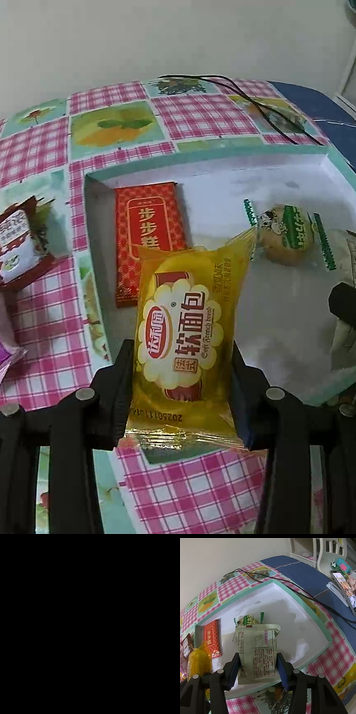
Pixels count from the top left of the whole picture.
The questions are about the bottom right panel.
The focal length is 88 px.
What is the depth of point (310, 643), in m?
0.157
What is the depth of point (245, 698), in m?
0.145
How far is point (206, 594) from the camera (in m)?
0.353
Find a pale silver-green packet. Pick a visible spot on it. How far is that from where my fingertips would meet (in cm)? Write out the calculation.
Where the fingertips would meet: at (257, 655), depth ~ 12.9 cm
Pale silver-green packet: at (258, 652), depth ~ 11.1 cm
Forward = object depth - fingertip depth = 11.1 - 12.9 = -1.8 cm
Right of the fingertips ~ 0.0 cm
Down from the fingertips ~ -1.0 cm
Straight-line distance = sqrt(forward**2 + right**2 + down**2) = sqrt((-1.8)**2 + 0.0**2 + (-1.0)**2) = 2.1 cm
